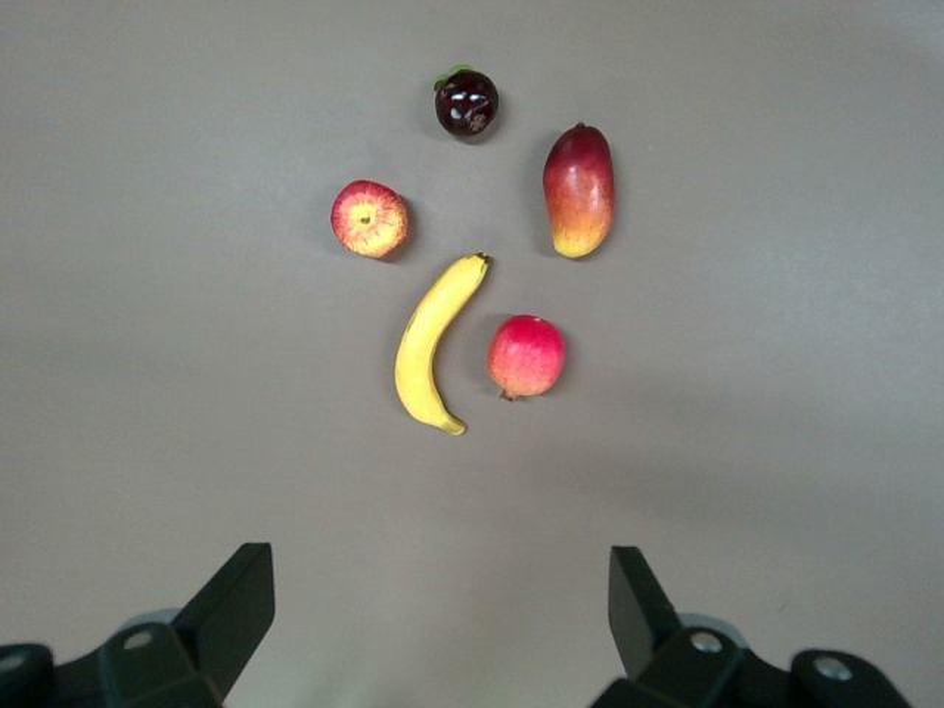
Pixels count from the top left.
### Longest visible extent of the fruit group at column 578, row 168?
11.9 cm

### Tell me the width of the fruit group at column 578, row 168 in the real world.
6.3 cm

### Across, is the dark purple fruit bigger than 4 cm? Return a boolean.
true

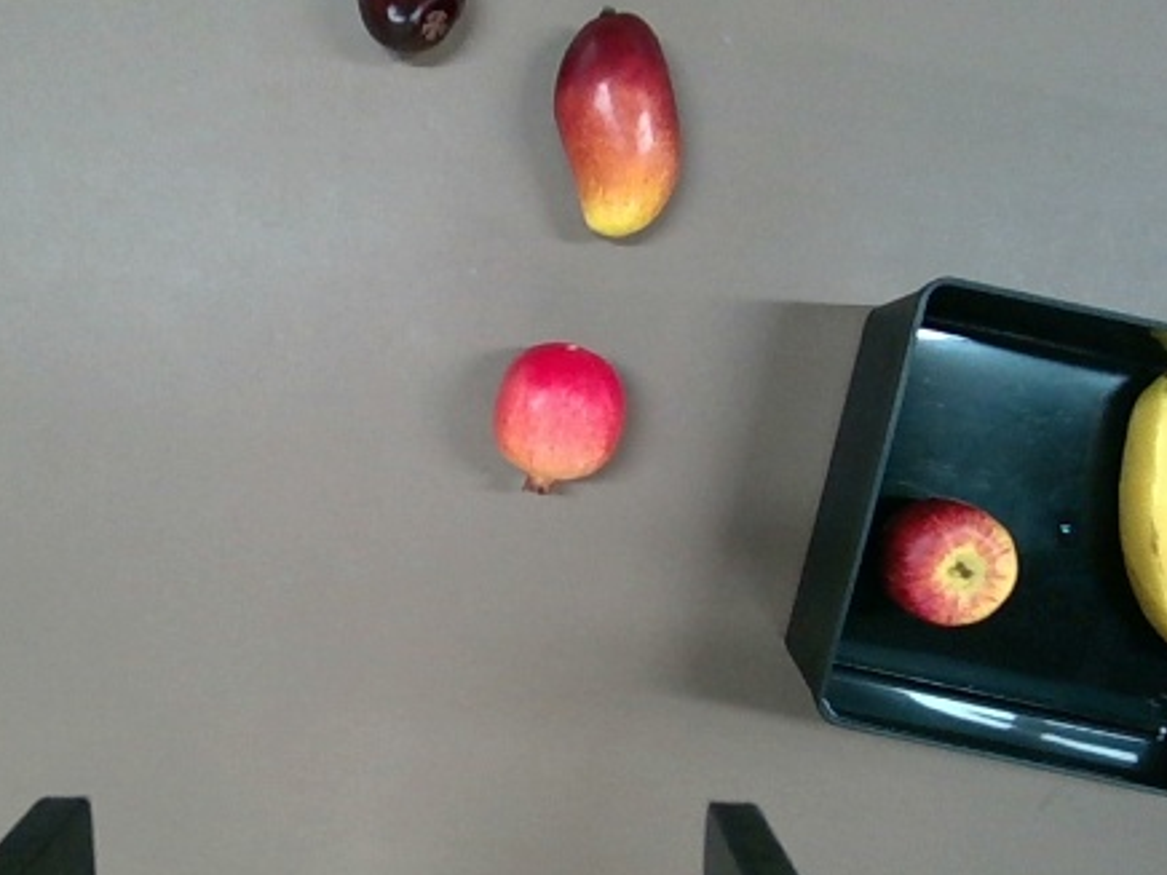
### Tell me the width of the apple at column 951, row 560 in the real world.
7.2 cm

